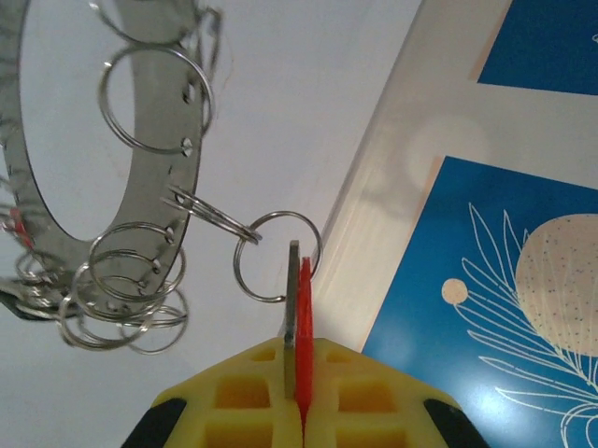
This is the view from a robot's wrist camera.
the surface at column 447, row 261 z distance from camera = 532 mm
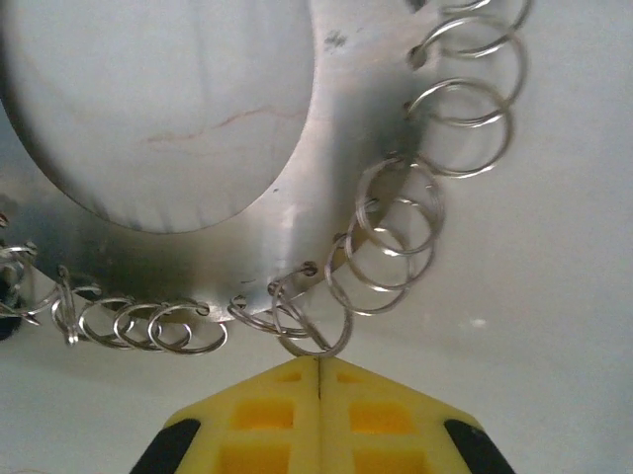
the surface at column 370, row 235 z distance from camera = 99 mm
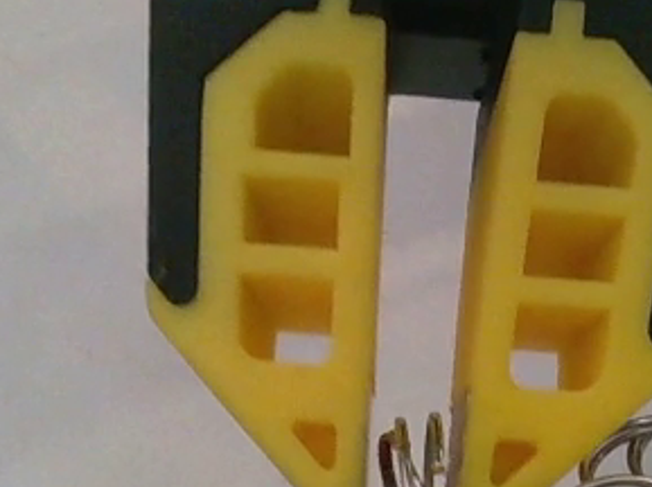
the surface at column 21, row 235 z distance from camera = 452 mm
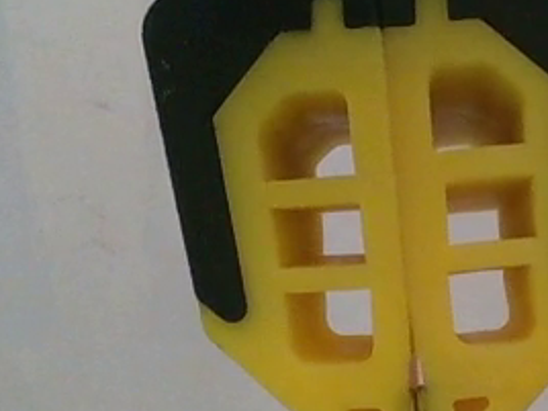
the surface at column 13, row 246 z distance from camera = 315 mm
